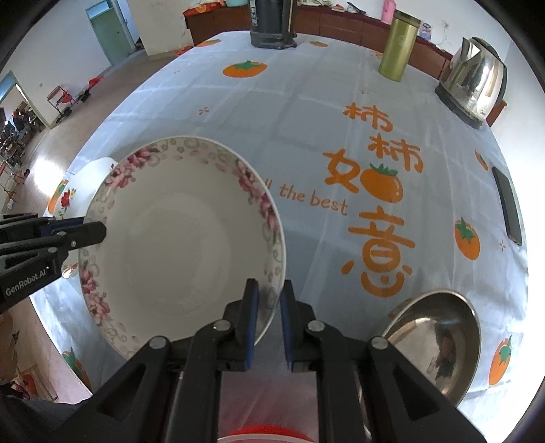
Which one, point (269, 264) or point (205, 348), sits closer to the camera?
point (205, 348)

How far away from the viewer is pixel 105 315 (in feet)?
0.398

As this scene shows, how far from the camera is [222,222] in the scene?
0.145 metres

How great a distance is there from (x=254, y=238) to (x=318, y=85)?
315mm

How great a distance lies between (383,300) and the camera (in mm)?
164

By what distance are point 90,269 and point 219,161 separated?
5.60 inches

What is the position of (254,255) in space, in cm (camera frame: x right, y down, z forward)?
(-0.7, 1.4, 13.4)

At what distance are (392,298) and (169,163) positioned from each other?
0.227 m

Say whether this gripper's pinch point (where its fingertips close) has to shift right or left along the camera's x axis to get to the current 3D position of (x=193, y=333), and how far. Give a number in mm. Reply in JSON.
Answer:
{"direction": "left", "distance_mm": 53}

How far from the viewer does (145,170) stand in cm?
14.4

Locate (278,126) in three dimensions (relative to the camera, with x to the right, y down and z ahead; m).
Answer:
(0.016, -0.139, 0.247)

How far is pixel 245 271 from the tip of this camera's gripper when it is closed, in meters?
0.020

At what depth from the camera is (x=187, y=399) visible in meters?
0.040

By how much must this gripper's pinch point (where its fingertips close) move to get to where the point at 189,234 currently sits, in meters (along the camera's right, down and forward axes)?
(-0.059, -0.036, 0.020)

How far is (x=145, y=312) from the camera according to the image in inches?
5.46

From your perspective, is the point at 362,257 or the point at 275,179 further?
the point at 275,179

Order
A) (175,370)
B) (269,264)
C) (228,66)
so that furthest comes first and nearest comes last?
(228,66)
(269,264)
(175,370)

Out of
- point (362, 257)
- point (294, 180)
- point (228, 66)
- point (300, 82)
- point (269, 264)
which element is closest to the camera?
point (269, 264)

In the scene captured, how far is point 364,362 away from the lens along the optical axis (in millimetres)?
60

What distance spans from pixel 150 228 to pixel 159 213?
0.015 m

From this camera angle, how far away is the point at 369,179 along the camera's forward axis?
0.211 m

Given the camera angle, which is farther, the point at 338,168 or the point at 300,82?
the point at 300,82

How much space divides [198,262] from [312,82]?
34.4 cm

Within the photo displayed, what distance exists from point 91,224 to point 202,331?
139 millimetres

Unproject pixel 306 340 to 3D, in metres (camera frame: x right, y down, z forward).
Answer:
(0.015, 0.041, 0.071)

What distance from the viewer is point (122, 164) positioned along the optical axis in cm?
13.3

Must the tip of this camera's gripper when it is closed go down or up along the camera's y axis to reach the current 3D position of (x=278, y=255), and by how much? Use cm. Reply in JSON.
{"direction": "up", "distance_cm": 2.4}
